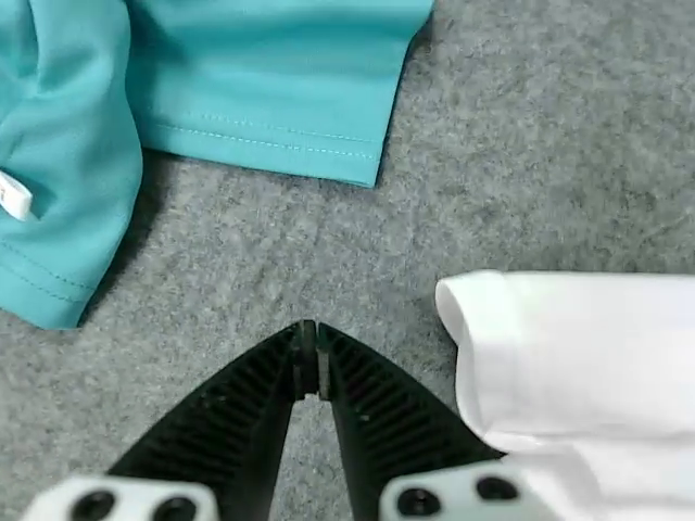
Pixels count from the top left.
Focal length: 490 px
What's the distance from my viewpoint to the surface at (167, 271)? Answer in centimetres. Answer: about 19.2 cm
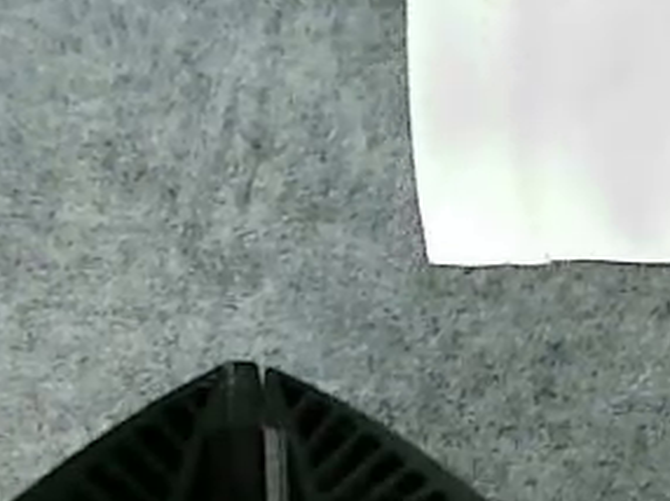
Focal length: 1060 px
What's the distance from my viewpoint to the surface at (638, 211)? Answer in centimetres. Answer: about 19.0 cm
